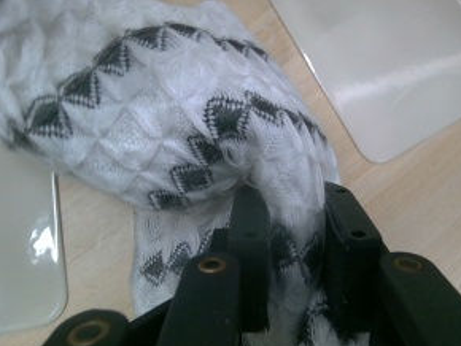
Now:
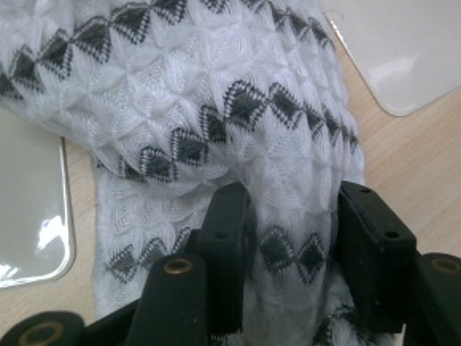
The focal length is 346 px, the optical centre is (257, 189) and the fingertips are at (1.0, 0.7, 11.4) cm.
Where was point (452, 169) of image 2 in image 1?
[429, 212]
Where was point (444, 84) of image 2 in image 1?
[420, 132]
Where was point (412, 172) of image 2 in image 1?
[391, 216]
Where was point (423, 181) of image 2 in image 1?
[402, 225]
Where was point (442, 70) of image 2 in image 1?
[419, 119]
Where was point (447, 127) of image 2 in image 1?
[424, 173]
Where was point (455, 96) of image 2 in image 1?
[431, 143]
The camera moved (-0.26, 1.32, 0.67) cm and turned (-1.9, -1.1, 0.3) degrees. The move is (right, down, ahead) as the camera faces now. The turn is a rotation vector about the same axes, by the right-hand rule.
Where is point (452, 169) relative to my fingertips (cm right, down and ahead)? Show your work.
Match in image 1: (429, 212)
Lens distortion: small
Corrected for the turn = (429, 212) rotated by (1.9, 1.1, -0.3) degrees = (437, 200)
Parallax in y = 200 - 169 = 31 px
Pixels from centre = 200 - 189 = 11 px
Depth = (focal length * move down - pixels from centre * move ahead) / parallax = (346 * 1.32 - 11 * 0.67) / 31 = (456.72 - 7.37) / 31 = 449.35 / 31 = 14.5 cm
Right of the camera = (x - centre x) * depth / focal length = (452 - 257) * 14.5 / 346 = 8.2 cm
Down from the camera = (y - centre y) * depth / focal length = (169 - 189) * 14.5 / 346 = -0.8 cm
Offset = (right, down, depth) - fingertips = (8.2, -0.8, 14.5) - (1.0, 0.7, 11.4) = (7.2, -1.5, 3.1) cm
Between the fingers? no
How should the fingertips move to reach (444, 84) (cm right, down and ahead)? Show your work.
Match in image 1: (420, 132)
Lens distortion: small
Corrected for the turn = (420, 132) rotated by (1.9, 1.1, -0.3) degrees = (429, 119)
Parallax in y = 119 - 84 = 35 px
Pixels from centre = 119 - 189 = -70 px
Depth = (focal length * move down - pixels from centre * move ahead) / parallax = (346 * 1.32 - (-70) * 0.67) / 35 = (456.72 - (-46.9)) / 35 = 503.62 / 35 = 14.4 cm
Right of the camera = (x - centre x) * depth / focal length = (444 - 257) * 14.4 / 346 = 7.8 cm
Down from the camera = (y - centre y) * depth / focal length = (84 - 189) * 14.4 / 346 = -4.4 cm
Offset = (right, down, depth) - fingertips = (7.8, -4.4, 14.4) - (1.0, 0.7, 11.4) = (6.8, -5.1, 3.0) cm
Between the fingers? no
